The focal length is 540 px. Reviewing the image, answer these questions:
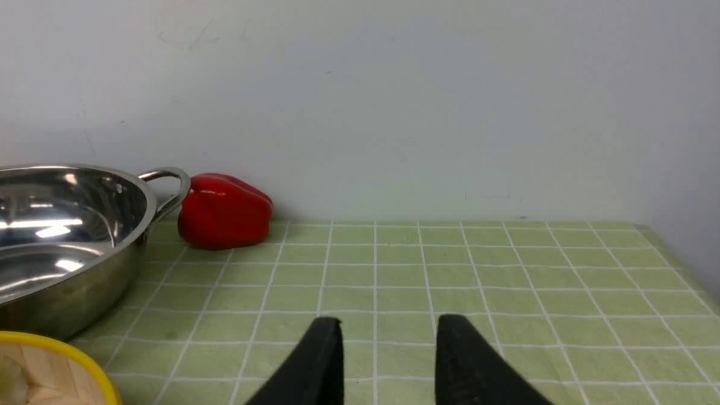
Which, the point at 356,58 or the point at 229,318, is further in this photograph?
the point at 356,58

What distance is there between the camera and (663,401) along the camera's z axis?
1.182ft

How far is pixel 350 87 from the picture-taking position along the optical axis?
0.538 m

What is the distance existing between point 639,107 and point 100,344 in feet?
1.736

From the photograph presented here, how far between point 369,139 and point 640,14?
0.912 ft

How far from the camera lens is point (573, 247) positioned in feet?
1.809

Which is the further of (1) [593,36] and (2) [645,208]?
(2) [645,208]

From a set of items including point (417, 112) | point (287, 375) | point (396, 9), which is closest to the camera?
point (287, 375)

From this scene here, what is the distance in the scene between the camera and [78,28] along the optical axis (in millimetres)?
519

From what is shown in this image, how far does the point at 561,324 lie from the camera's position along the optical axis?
0.435 meters

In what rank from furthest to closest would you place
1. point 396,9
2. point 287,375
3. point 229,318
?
point 396,9 → point 229,318 → point 287,375

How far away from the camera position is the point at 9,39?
0.526 m

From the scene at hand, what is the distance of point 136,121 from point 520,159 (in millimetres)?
395

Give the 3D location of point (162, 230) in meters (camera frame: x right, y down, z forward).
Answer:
(-0.206, 0.029, 0.576)

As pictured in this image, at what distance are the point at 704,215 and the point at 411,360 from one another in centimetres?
41.0

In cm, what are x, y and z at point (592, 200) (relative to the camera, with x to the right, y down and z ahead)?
(25.4, -0.2, 59.2)

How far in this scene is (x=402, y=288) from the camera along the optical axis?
0.481 m

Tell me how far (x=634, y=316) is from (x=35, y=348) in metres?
0.440

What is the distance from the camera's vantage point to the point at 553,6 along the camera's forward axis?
0.499 m

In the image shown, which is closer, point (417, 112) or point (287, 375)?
point (287, 375)

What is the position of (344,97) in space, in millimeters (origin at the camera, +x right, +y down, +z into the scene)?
(-15, -104, 543)

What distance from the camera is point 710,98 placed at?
1.760 feet

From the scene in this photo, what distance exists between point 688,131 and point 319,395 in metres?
0.589
